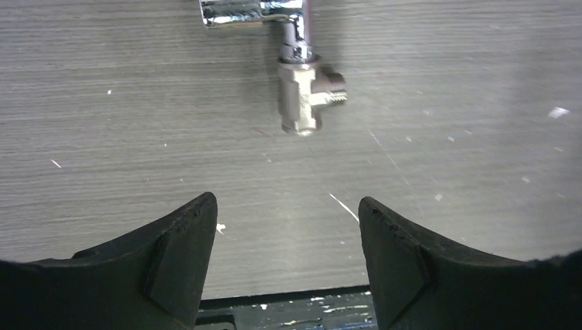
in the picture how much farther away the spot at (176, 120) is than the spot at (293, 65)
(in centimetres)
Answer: About 3.2 cm
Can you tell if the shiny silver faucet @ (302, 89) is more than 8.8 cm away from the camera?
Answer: Yes
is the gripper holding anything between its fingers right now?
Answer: No, the fingers are open and empty.
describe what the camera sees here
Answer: Two black gripper fingers reach over a scuffed grey surface with white flecks on it, toward a shiny chrome faucet-like part with a threaded side outlet at the top of the frame.
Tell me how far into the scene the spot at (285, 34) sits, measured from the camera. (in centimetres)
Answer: About 15.8 cm
